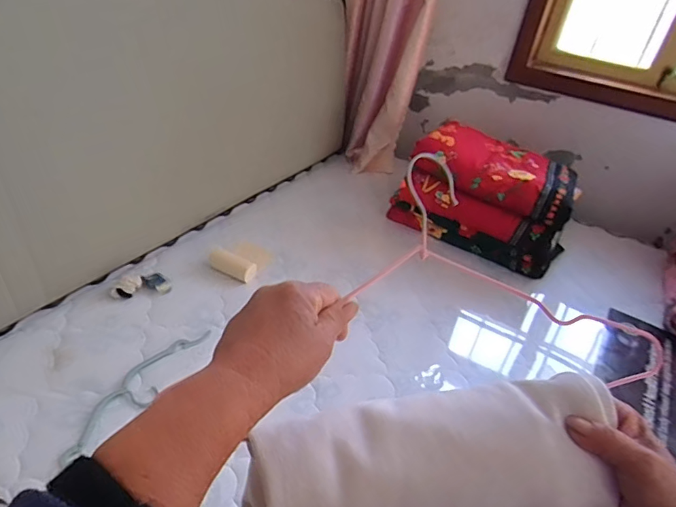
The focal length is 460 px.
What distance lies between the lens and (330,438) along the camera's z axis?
30.6cm

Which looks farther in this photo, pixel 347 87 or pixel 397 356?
pixel 347 87

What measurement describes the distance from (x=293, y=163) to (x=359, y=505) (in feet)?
4.80

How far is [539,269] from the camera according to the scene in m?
1.40

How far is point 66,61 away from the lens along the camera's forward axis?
3.026 ft

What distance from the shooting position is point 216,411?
0.23 metres

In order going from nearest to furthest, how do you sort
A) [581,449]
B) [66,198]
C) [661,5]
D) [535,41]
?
1. [581,449]
2. [66,198]
3. [661,5]
4. [535,41]

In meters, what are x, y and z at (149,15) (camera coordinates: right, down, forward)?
(-0.441, -0.559, 1.071)

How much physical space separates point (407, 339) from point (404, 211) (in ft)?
1.65

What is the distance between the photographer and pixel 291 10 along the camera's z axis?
1.41 metres

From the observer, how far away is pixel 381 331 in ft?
3.80

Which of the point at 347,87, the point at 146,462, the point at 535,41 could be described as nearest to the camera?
the point at 146,462

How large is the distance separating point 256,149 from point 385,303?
0.68 meters

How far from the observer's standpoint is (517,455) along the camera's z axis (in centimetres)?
30.3

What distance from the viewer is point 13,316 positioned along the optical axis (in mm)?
956

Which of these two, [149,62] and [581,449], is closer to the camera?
[581,449]

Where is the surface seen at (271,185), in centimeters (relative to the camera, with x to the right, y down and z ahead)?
(-23.2, -23.7, 159.9)

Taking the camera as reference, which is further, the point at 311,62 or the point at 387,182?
the point at 387,182

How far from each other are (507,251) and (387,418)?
3.904ft

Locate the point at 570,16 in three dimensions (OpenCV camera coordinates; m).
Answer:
(0.741, -0.757, 1.459)

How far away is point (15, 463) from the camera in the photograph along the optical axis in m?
0.77

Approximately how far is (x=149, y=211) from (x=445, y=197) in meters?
0.86

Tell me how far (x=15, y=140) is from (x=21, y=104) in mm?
70
